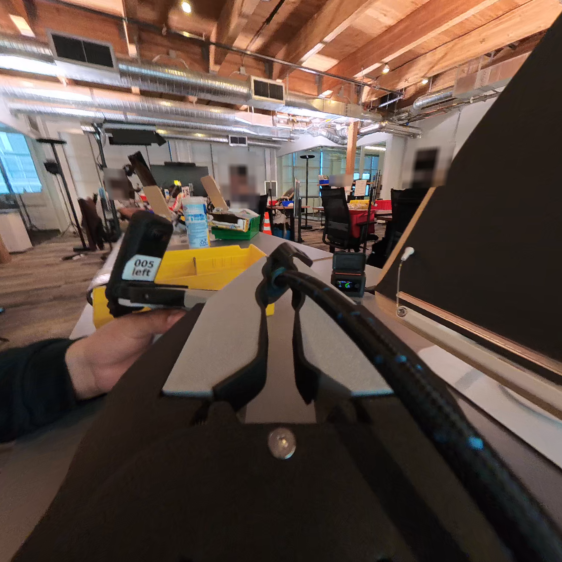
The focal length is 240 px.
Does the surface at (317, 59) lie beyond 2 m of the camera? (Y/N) Y.
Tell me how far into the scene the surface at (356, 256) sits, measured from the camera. The camera is 0.56 m from the surface at (356, 256).
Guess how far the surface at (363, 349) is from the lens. Estimated at 0.08 m.
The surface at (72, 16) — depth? That's 3.33 m.
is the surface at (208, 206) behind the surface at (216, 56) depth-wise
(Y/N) N.
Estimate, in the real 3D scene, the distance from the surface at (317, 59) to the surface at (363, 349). It's about 6.32 m.
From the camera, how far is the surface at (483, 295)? About 0.23 m.
